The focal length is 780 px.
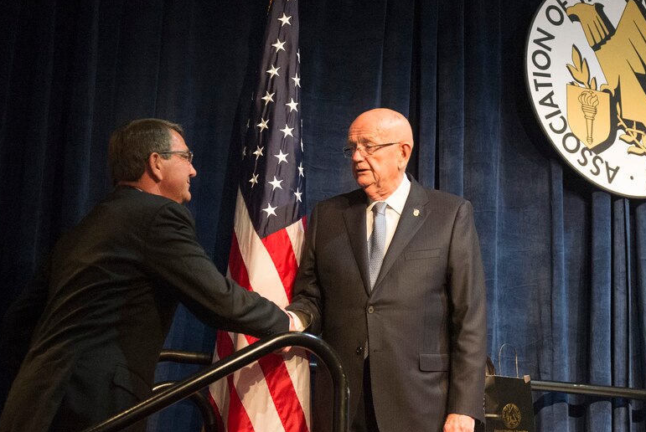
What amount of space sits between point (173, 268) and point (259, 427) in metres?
0.72

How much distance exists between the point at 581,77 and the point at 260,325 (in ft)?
6.96

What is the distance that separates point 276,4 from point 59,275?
148 centimetres

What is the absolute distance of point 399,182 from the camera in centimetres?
267

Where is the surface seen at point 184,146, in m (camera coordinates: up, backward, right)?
(0.22, -2.46, -0.43)

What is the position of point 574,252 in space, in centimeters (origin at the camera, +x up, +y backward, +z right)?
(-17, -354, 115)

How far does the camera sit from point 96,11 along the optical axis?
3105mm

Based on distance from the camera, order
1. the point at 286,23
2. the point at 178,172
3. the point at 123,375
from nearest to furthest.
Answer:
the point at 123,375 → the point at 178,172 → the point at 286,23

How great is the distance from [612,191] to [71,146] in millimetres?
2306

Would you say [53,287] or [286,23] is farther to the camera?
[286,23]

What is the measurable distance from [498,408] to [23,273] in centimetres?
178

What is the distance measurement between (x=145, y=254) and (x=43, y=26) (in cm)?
144

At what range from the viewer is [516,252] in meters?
3.46

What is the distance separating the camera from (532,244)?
3.47 metres

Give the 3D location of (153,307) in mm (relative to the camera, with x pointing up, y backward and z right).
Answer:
(-243, -2092, -449)

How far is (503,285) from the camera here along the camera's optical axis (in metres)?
3.41

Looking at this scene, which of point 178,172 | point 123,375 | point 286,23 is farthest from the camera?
point 286,23

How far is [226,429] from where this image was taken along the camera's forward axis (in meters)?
2.56

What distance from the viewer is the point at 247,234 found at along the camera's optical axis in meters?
2.77

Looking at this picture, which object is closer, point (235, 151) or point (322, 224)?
point (322, 224)

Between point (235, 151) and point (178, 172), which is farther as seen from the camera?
point (235, 151)

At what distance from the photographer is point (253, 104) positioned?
9.71 ft

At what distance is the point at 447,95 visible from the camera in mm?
3462
